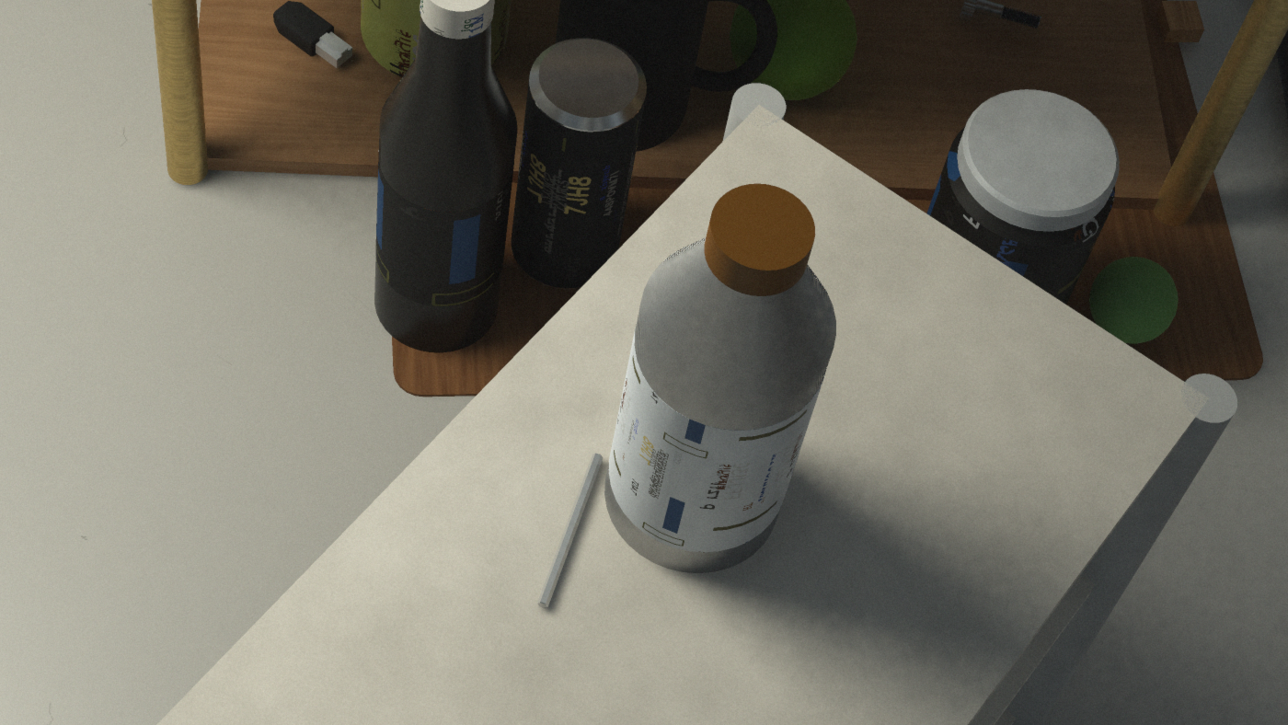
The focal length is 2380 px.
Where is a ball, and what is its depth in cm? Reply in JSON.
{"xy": [1133, 299], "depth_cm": 115.4}
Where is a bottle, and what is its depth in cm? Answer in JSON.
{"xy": [720, 385], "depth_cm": 69.3}
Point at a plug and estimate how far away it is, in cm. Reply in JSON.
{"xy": [311, 33], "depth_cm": 120.6}
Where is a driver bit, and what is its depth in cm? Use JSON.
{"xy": [569, 531], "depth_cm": 78.6}
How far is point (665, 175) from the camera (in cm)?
119.9
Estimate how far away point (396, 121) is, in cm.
101.9
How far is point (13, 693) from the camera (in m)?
1.02
